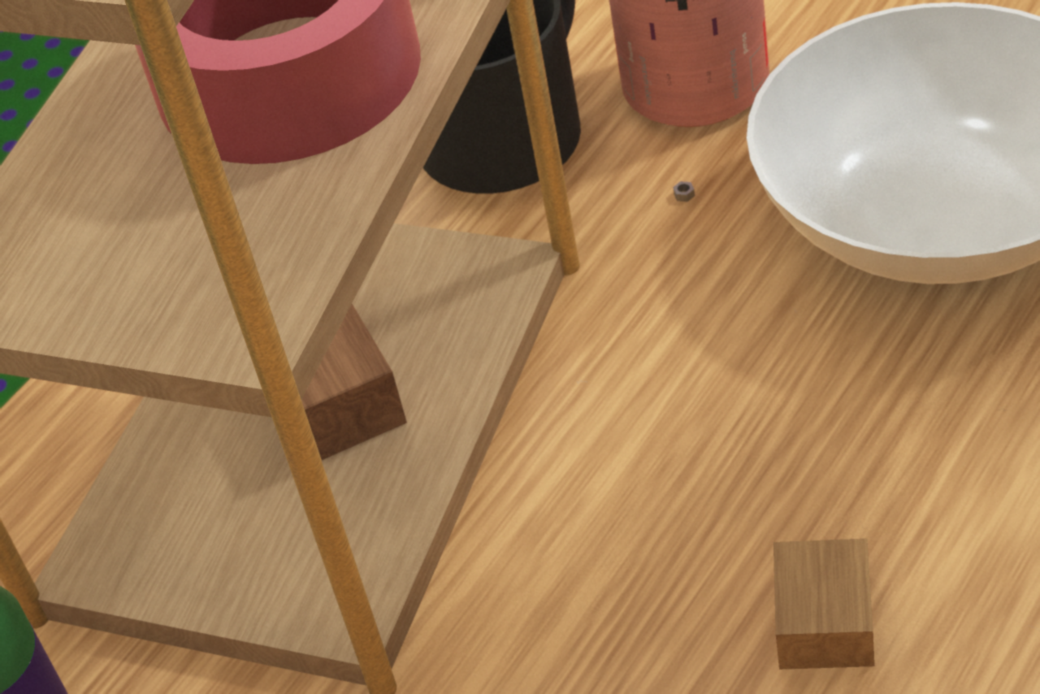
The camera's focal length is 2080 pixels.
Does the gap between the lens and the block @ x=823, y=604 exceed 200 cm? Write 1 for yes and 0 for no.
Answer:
0
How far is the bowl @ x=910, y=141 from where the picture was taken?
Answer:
About 104.8 cm.
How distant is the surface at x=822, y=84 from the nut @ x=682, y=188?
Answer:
About 8.7 cm.
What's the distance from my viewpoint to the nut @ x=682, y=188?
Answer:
About 105.4 cm.
